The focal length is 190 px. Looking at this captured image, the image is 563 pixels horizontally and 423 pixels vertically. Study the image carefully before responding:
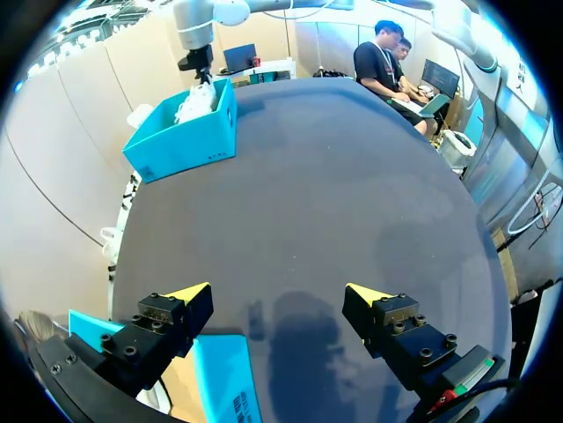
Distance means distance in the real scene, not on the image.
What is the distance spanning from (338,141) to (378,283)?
371mm

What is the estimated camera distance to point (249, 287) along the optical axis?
28.0 cm

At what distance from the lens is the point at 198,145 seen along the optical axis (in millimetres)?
407

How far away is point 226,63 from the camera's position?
116.0 centimetres

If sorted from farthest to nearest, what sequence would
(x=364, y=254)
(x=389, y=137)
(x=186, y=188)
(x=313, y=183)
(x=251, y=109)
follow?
(x=251, y=109), (x=389, y=137), (x=186, y=188), (x=313, y=183), (x=364, y=254)

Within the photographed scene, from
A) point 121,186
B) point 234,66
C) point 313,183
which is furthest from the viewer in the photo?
point 121,186

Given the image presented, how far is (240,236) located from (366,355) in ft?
0.976

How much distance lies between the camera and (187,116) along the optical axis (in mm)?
412

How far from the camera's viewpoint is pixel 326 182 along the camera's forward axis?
15.05 inches

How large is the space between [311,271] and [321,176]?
0.209 metres

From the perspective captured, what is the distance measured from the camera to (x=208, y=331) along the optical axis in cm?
24.2

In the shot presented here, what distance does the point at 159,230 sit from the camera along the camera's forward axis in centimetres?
36.0

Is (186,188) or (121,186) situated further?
(121,186)

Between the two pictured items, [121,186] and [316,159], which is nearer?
[316,159]

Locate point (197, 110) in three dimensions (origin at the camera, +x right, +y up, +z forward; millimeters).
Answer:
(-226, 288, 417)

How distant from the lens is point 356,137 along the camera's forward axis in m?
0.470

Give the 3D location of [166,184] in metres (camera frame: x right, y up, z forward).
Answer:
(-0.312, 0.086, 0.441)

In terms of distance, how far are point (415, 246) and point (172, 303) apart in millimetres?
374

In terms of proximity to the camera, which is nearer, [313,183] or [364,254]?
[364,254]

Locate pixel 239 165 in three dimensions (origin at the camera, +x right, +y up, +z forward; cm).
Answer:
(-9.9, 12.4, 44.1)

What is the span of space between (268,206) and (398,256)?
0.265 metres

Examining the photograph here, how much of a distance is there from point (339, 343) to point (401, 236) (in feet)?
0.721

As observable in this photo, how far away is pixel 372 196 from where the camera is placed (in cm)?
35.1
